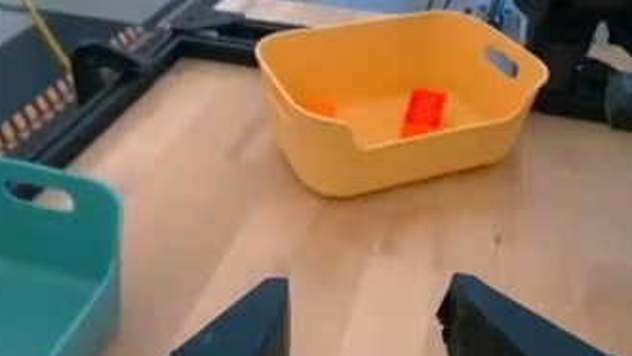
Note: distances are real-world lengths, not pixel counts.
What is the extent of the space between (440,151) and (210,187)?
175 mm

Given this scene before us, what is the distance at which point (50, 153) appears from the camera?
46.7 cm

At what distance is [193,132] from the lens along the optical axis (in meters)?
0.533

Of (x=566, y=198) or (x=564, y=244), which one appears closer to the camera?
(x=564, y=244)

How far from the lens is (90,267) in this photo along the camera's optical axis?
371 millimetres

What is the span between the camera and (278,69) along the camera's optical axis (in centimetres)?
51.3

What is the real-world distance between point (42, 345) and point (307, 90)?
29.6 cm

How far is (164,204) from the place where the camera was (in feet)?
1.485

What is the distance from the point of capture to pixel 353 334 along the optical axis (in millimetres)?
361

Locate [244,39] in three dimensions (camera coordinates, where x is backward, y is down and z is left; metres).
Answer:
(-0.651, -0.144, 0.074)

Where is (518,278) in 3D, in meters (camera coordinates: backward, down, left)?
(-0.399, 0.066, -0.132)

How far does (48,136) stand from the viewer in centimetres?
48.8

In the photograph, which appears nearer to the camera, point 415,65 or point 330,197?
point 330,197

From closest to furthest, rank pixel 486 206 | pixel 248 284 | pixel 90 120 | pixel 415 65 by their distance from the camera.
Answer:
pixel 248 284
pixel 486 206
pixel 90 120
pixel 415 65

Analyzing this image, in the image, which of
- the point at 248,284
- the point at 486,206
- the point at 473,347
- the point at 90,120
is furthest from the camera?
the point at 90,120

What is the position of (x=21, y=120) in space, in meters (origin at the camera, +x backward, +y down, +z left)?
(-2.067, -0.191, 0.986)

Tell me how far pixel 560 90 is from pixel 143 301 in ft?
1.334

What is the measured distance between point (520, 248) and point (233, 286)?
0.647 ft

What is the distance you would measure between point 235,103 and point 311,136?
6.71 inches

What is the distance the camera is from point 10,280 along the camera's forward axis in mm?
382

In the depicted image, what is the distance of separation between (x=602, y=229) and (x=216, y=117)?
1.077ft

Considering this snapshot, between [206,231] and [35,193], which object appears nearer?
[35,193]

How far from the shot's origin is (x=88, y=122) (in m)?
0.510
